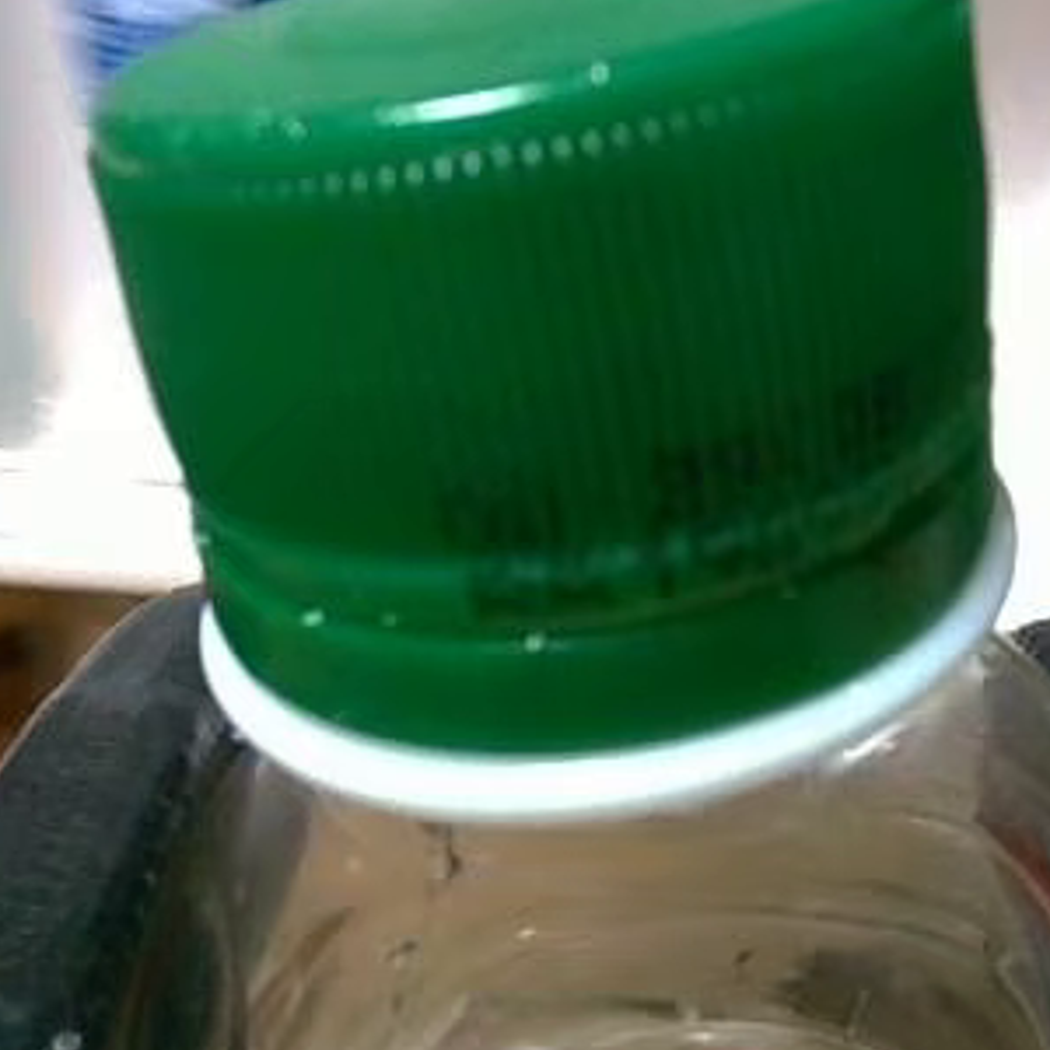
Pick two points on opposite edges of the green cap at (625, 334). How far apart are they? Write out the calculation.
True span ≈ 3.6 cm
Endpoints: (168, 432), (983, 259)
Span in the image = √((983 − 168)² + (432 − 259)²) = 833 px
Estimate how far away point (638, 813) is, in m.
0.061
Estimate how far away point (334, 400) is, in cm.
5.6
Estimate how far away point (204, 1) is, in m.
0.266
